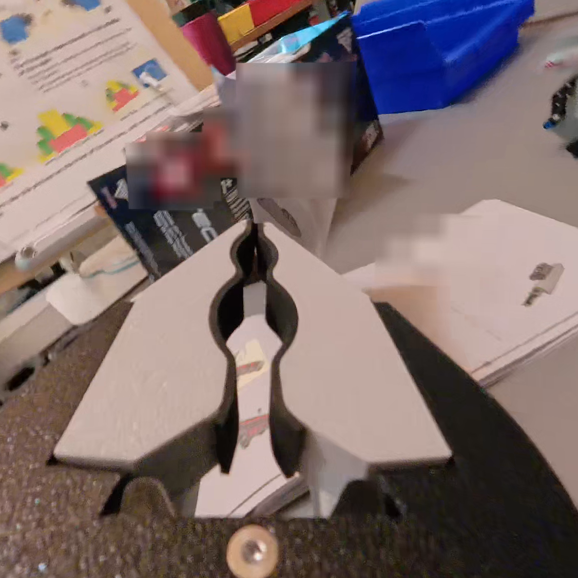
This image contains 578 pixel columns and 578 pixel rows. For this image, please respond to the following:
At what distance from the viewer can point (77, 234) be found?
0.359 metres

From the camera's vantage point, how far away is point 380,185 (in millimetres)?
414

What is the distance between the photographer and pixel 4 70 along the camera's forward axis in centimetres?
35.5

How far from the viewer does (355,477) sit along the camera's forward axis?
0.067 m

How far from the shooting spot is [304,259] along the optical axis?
113 mm

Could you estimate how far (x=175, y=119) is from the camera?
0.335 m

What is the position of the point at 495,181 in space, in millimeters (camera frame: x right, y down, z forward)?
(166, -89, 349)

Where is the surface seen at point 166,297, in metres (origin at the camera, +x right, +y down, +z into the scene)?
(-0.030, 0.002, 0.097)

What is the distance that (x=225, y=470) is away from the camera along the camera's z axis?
209 mm

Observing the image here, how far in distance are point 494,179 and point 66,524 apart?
1.232 feet

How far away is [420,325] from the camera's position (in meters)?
0.263

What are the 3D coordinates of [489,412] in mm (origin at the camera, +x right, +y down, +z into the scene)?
(34, 21, 76)

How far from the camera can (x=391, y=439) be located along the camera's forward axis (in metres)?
0.070
